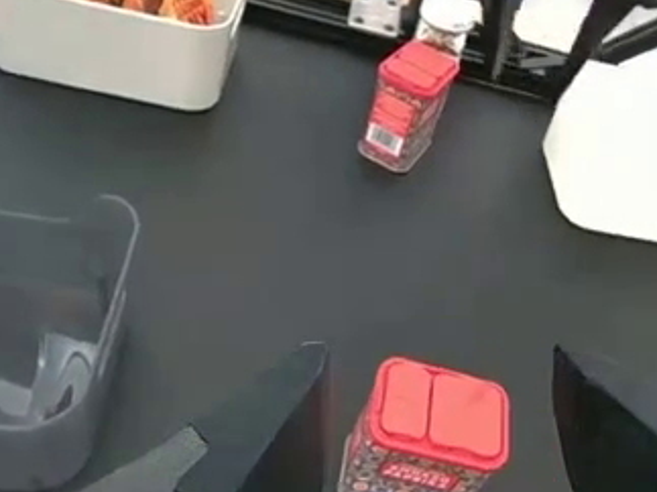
Question: Which of the surface at (511, 360) and the lid at (440, 411) is the camera farther from?
Answer: surface at (511, 360)

Question: whats closer to the camera the surface at (253, 96) or the surface at (39, 352)
Answer: surface at (39, 352)

Question: How far off is the surface at (45, 450) from whoever took this picture (centimetres)? Just the number.
Answer: 29.3

Question: From where this photo was taken, how far away is the surface at (94, 151) (centimetres)? Just the number.
Answer: 49.8

Question: Which object lies further away from the lens, the surface at (228, 287) or the surface at (363, 21)?
Answer: surface at (363, 21)

